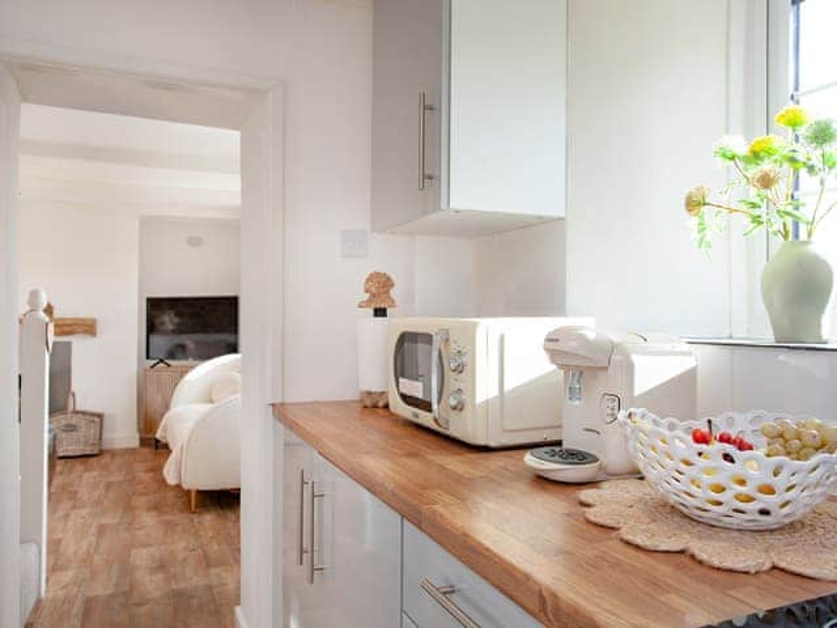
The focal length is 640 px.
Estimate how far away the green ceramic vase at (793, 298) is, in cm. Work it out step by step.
Endpoints: (796, 240), (796, 343)
Actual span ~ 23.0 cm
Span in the image = 343 - 240 = 103 px
Depth = focal length * actual span / span in the image = 640 * 23.0 / 103 = 142.9 cm
